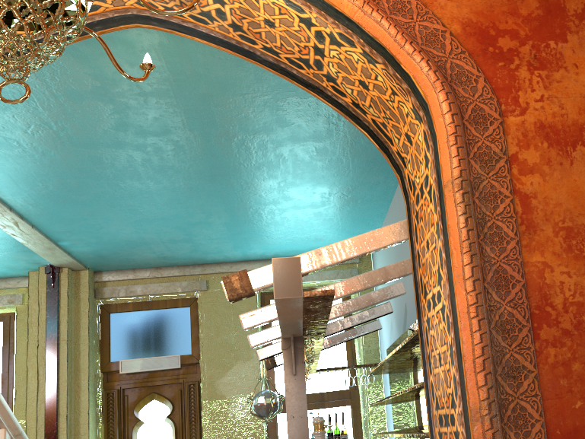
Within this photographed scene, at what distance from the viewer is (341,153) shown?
7.18 m

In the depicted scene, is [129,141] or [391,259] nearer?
[129,141]

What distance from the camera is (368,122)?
4455 millimetres

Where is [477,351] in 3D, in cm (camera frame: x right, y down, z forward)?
(88, 62, 294)

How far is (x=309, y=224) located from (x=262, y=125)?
3.17 metres

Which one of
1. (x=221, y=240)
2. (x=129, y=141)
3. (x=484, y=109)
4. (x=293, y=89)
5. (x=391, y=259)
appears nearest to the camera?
(x=484, y=109)

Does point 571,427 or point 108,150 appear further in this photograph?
point 108,150

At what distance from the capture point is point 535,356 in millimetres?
3000

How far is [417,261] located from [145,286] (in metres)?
7.64

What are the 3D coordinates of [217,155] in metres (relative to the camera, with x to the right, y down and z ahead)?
(-0.76, -0.65, 7.11)

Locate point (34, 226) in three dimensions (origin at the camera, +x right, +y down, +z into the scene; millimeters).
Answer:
(-3147, 122, 8889)

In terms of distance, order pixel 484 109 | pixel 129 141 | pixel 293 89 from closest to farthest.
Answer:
pixel 484 109
pixel 293 89
pixel 129 141

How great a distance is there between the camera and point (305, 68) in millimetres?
4477

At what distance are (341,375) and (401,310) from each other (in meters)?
2.79

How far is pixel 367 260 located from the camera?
11191 mm

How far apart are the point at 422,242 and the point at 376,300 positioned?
9.66 feet

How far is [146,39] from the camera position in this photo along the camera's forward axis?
5143mm

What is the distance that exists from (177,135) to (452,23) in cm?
362

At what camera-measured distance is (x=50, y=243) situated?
9.48 meters

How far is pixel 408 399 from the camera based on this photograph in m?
7.76

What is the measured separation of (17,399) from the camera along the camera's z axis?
417 inches

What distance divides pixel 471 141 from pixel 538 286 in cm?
84

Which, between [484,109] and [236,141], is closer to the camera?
[484,109]
